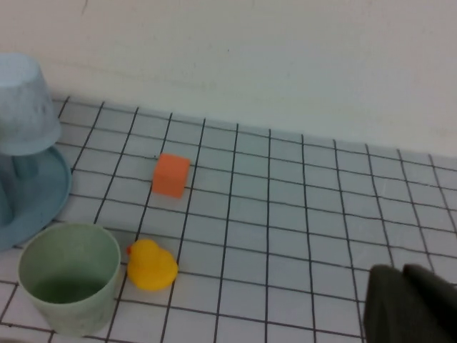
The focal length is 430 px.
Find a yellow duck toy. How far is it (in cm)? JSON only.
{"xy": [150, 266], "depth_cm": 41.3}
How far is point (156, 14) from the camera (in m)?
0.517
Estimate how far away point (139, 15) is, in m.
0.519
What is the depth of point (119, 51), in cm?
55.5
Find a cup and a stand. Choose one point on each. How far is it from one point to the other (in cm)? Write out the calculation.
Cup: pixel (68, 276), depth ~ 40.1 cm
Stand: pixel (32, 196), depth ~ 47.5 cm
Gap in the image plane ~ 9.5 cm
Depth gap = 47.5 - 40.1 = 7.4 cm
Straight-line distance = sqrt(gap in the image plane**2 + depth gap**2) = sqrt(9.5**2 + 7.4**2) = 12.0 cm
